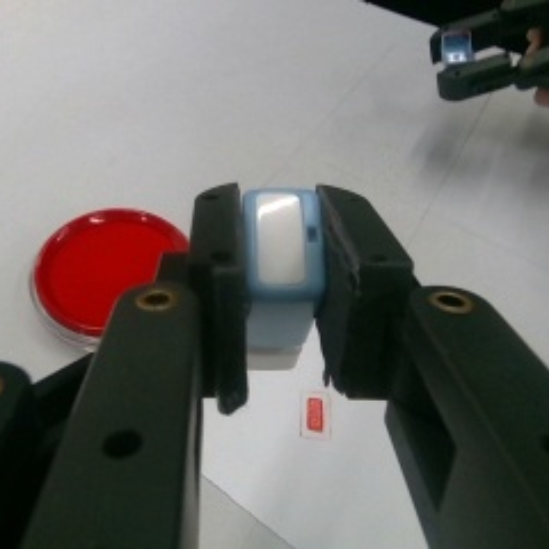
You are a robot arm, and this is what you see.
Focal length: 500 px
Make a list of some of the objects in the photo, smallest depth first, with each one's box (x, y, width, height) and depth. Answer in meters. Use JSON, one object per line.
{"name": "small red and white packet", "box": [300, 391, 32, 48], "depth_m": 0.216}
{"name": "red round dish", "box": [32, 208, 156, 137], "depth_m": 0.237}

